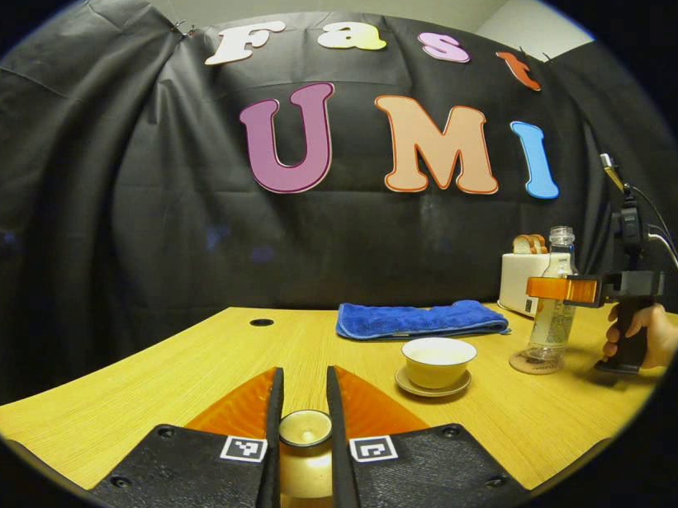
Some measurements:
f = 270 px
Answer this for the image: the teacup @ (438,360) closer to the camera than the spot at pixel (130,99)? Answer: Yes
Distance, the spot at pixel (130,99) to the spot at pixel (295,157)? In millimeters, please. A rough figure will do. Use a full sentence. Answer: The direct distance between the spot at pixel (130,99) and the spot at pixel (295,157) works out to 541 mm.
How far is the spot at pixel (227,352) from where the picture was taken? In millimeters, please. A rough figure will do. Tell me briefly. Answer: The depth of the spot at pixel (227,352) is 360 mm.
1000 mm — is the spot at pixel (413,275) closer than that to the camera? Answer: Yes
